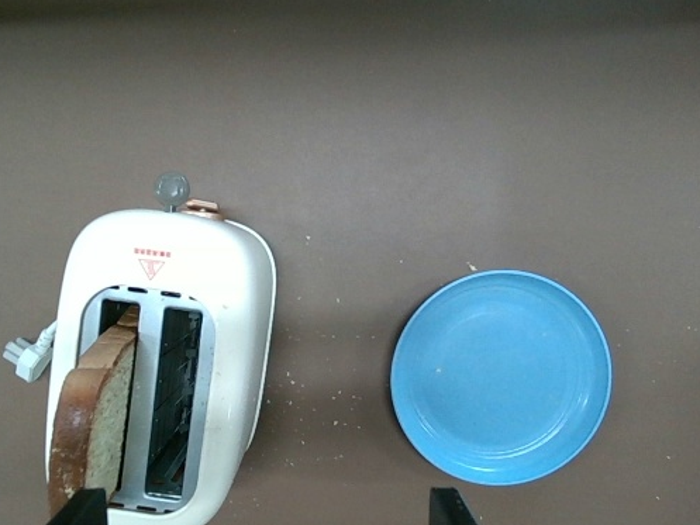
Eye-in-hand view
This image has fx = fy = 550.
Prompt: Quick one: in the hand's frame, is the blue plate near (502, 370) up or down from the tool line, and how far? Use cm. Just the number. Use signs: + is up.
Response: -4.0

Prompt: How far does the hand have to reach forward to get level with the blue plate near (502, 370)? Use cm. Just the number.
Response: 34.0

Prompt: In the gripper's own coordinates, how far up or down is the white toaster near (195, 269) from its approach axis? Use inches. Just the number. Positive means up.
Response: +2.4

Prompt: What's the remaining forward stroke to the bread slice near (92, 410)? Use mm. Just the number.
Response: 119

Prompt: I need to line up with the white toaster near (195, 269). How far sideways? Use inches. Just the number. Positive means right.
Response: -2.4

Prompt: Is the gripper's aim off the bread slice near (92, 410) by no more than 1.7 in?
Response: Nope.

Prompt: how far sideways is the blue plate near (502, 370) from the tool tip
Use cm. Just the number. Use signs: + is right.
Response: +19.3

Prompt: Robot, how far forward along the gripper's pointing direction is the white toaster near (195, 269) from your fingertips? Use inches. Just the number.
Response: 7.4

